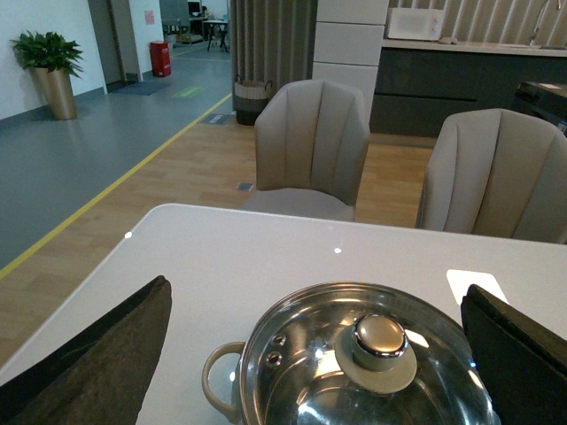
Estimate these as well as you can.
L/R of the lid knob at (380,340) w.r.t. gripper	Right.
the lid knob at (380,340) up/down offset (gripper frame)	Down by 159 mm.
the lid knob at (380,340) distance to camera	285 mm.
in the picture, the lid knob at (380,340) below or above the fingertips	Below.
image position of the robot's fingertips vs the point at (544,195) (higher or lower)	Lower.
